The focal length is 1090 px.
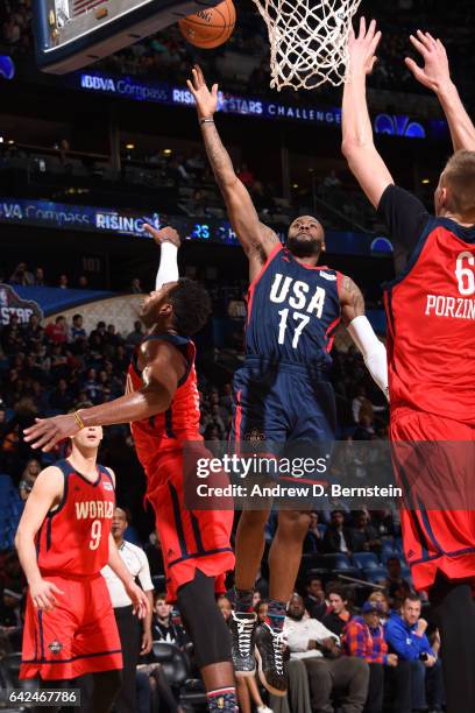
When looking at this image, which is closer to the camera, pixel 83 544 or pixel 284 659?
pixel 284 659

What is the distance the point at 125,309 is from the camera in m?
21.8

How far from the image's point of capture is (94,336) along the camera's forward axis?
714 inches

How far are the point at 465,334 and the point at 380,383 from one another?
177cm

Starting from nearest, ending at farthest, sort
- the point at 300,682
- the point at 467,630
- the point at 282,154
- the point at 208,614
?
the point at 467,630, the point at 208,614, the point at 300,682, the point at 282,154

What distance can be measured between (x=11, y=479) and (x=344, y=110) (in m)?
9.74

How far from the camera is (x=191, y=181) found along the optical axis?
74.9 ft

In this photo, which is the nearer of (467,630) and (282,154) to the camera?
(467,630)

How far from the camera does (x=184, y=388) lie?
17.3 feet

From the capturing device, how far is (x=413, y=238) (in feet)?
12.2

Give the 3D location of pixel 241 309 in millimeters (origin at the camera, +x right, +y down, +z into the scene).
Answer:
(83, -964, 22312)

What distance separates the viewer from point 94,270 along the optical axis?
2508 cm

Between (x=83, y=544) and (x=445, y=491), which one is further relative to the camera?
(x=83, y=544)

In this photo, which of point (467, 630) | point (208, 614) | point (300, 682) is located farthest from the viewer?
point (300, 682)

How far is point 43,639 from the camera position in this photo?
6141mm

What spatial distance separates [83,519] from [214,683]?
1979 millimetres

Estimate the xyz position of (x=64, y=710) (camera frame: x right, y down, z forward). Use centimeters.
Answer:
(-132, 269, 830)

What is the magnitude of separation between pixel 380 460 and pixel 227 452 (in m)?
6.73

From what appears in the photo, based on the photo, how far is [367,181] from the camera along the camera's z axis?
382cm

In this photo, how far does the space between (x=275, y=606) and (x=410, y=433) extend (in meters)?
1.93

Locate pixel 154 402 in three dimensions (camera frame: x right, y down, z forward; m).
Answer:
(-0.36, 0.20, 4.71)

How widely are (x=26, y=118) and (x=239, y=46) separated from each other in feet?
17.1

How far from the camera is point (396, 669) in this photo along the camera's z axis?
36.0ft
